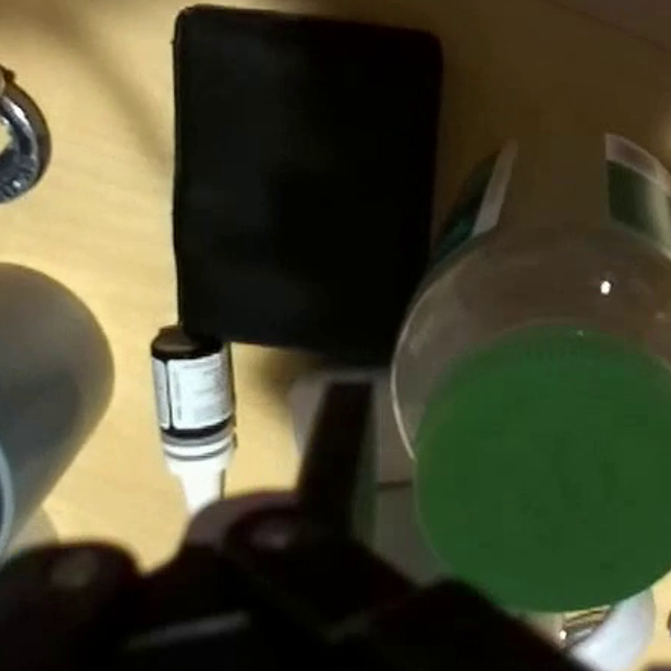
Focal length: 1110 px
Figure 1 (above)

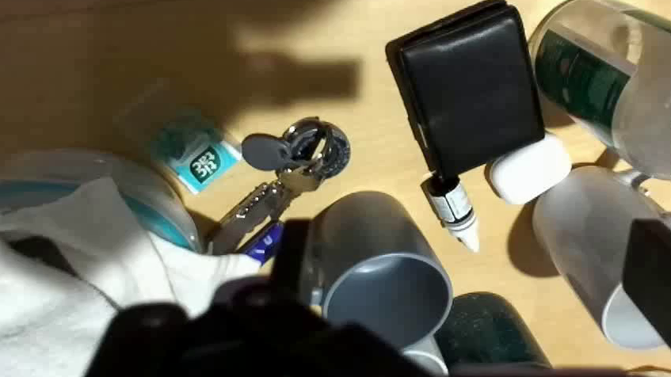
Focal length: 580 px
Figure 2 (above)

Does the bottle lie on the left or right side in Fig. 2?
right

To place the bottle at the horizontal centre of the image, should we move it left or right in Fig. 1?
left

